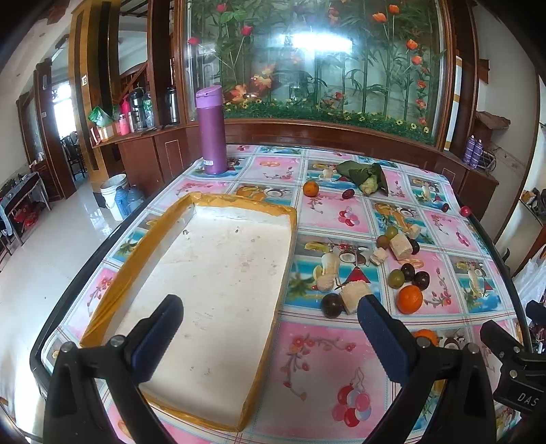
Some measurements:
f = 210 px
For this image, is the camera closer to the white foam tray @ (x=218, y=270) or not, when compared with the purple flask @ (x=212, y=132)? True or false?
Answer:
true
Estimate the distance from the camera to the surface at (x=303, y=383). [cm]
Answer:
16.3 centimeters
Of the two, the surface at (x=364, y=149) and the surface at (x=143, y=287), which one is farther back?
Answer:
the surface at (x=364, y=149)
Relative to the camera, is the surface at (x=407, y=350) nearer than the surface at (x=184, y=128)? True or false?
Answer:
true
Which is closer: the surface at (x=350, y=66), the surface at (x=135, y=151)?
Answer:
the surface at (x=350, y=66)
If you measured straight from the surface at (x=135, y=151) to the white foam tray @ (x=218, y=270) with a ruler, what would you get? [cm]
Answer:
152.4 centimeters
